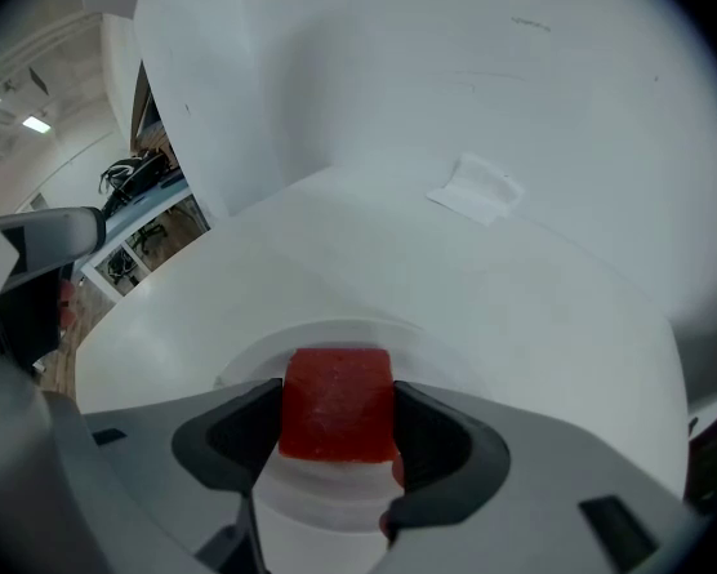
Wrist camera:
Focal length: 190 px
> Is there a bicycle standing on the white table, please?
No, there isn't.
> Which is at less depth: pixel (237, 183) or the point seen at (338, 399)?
the point seen at (338, 399)
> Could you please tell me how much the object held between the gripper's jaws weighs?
I'm sorry, but its weight can't be determined from a photo.
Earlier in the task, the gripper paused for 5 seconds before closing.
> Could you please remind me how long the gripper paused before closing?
The gripper paused for 5 seconds before closing.
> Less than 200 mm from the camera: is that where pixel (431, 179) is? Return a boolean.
false
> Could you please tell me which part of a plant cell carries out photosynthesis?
The chloroplast.
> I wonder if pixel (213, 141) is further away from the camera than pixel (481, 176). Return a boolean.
true
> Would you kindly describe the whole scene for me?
A gripper with black-tipped jaws is holding a red block above a round white dish on a pale table. A white panel stands behind the table, with a small white piece of paper or tape near its base. To the left, part of a room with a wooden-looking floor and a ceiling light is visible.
